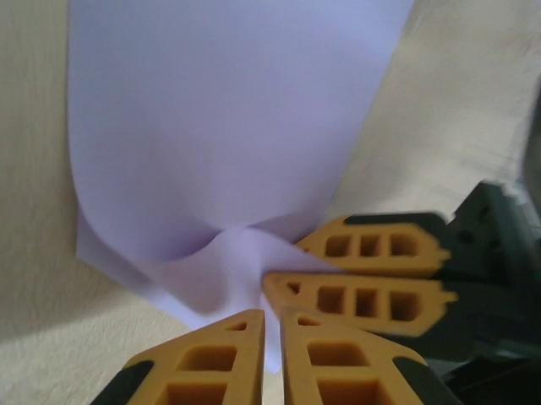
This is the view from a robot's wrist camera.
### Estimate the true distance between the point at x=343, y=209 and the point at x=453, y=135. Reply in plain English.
The point at x=453, y=135 lies at a distance from the point at x=343, y=209 of about 11.9 centimetres.

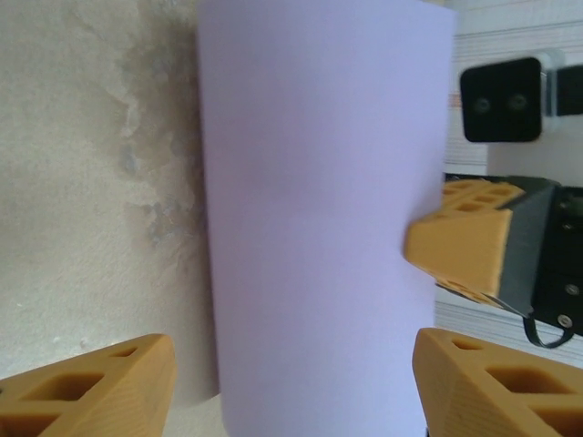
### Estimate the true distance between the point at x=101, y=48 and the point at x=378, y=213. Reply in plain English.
The point at x=378, y=213 lies at a distance from the point at x=101, y=48 of about 11.4 centimetres.

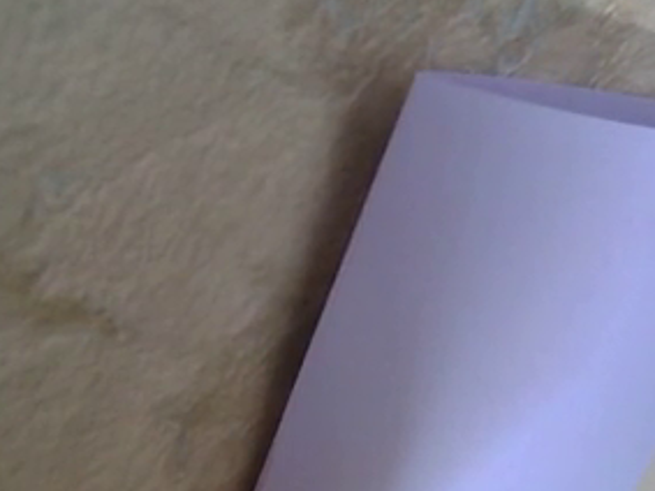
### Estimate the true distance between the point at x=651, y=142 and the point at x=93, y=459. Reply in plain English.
The point at x=93, y=459 lies at a distance from the point at x=651, y=142 of about 5.3 centimetres.

